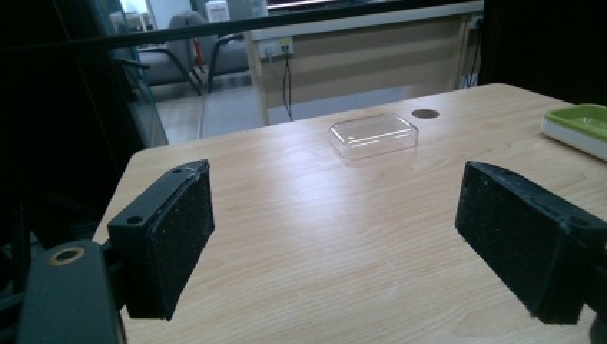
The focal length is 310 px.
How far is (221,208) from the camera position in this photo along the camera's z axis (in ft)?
1.379

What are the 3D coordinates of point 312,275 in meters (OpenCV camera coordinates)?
(0.009, 0.102, 0.306)

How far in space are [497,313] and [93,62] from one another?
4.371ft

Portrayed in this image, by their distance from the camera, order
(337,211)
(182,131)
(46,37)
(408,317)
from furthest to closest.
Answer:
(182,131), (46,37), (337,211), (408,317)

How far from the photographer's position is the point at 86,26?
3.394 ft

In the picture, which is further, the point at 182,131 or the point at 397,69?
the point at 182,131

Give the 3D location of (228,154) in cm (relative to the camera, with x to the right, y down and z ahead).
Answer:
(-13.6, -3.3, 56.2)

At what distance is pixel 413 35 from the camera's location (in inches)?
52.79

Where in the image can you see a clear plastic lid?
(372, 134)

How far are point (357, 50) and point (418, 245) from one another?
117.2 cm

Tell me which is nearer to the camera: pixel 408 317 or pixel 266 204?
pixel 408 317

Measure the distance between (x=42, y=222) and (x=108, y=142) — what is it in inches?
14.27

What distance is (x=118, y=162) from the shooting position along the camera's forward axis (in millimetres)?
1274

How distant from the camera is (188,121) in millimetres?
2744

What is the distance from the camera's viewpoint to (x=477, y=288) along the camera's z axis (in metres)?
0.272

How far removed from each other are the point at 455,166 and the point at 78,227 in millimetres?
1520

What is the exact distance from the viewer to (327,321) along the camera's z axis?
0.262 m

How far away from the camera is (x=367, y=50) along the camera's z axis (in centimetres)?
133.6
